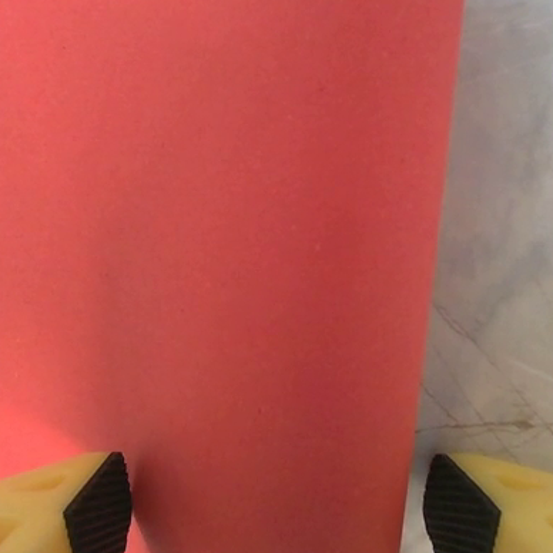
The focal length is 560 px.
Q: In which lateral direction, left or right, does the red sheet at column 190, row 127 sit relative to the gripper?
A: left
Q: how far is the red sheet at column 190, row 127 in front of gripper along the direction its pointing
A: 1.4 cm
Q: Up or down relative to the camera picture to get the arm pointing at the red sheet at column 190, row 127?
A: up
